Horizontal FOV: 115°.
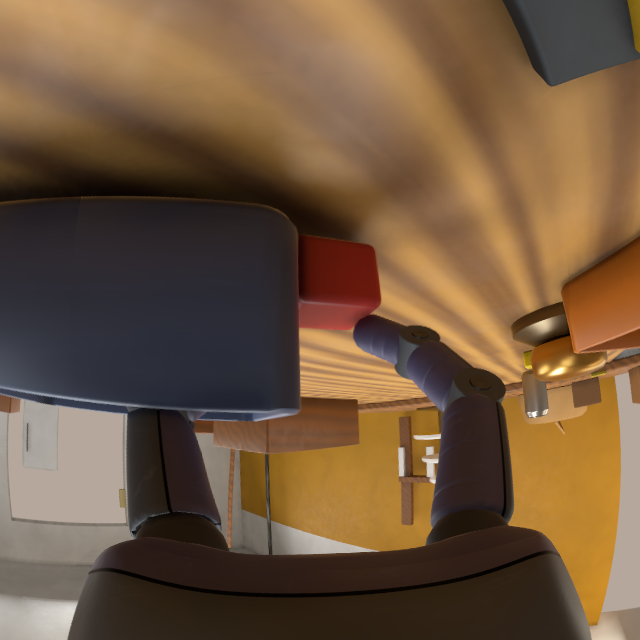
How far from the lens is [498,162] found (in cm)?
9.6

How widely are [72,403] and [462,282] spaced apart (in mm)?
298

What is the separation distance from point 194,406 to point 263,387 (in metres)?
0.02

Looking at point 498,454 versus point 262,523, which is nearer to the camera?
point 498,454

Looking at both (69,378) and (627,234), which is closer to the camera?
(69,378)

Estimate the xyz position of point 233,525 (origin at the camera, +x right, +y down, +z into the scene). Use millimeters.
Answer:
(-1301, 3092, 3978)

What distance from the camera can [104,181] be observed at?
0.10m

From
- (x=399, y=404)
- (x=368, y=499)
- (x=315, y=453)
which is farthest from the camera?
(x=315, y=453)

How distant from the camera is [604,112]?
61 millimetres

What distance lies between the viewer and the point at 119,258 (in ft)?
0.27

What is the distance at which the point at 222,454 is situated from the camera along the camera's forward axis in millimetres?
4239

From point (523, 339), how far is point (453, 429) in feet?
0.93

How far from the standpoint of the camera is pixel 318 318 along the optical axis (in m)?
0.13

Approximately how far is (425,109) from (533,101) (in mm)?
37

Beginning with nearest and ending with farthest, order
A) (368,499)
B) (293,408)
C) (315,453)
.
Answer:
(293,408)
(368,499)
(315,453)

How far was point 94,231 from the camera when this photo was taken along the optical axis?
0.266 ft

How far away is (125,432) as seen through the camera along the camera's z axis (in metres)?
3.32

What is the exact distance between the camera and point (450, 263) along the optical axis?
175 mm

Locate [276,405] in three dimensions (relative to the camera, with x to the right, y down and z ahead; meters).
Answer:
(-0.012, 0.023, 0.083)

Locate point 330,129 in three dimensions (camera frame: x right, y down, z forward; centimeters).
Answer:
(0.3, -6.0, 8.8)

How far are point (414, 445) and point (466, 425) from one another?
2907 mm

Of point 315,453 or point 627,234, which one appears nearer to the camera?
point 627,234

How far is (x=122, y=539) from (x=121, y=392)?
14.981ft
